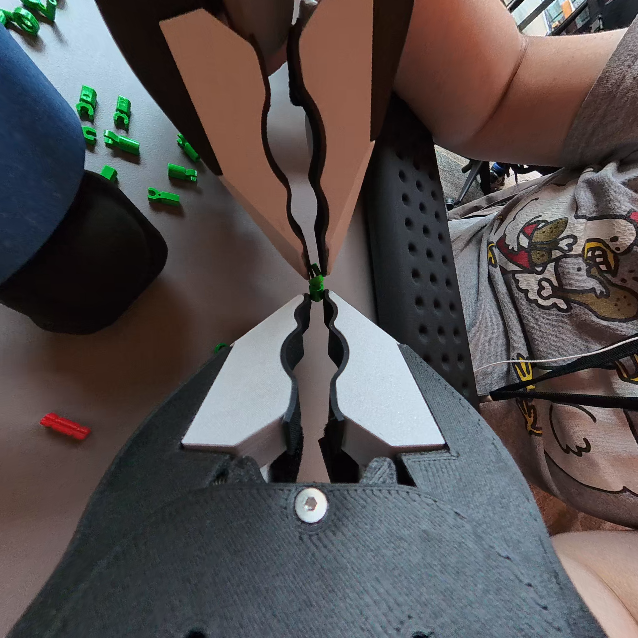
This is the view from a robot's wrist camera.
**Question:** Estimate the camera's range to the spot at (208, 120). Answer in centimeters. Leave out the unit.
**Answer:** 9.1

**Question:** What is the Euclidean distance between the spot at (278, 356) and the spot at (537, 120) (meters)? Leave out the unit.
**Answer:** 0.327

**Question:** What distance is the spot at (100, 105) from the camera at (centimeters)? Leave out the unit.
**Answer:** 13.2

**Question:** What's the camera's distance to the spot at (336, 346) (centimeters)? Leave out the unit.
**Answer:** 10.3

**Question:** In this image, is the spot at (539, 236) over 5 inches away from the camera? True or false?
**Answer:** True

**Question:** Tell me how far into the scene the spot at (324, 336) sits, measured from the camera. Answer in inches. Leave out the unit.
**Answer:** 7.0

